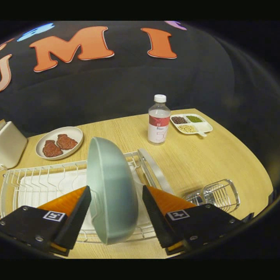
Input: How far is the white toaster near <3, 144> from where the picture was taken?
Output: 253 millimetres
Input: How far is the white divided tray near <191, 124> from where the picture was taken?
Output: 475 millimetres
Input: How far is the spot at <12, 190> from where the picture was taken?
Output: 226 millimetres
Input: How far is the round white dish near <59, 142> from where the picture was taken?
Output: 399 millimetres
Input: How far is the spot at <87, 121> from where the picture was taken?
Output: 587 millimetres
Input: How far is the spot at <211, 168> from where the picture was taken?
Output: 342 millimetres
